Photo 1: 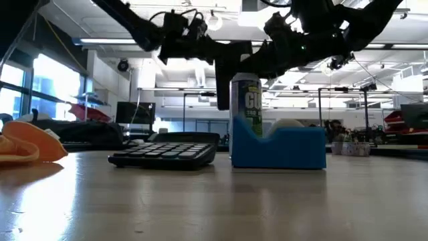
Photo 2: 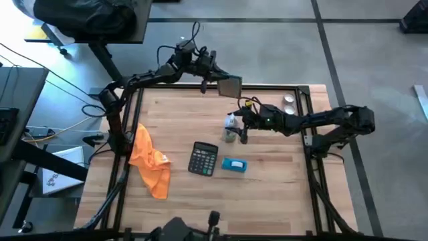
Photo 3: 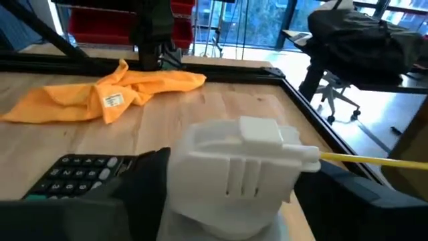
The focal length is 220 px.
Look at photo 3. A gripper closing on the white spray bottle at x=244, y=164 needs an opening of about 2 inches.
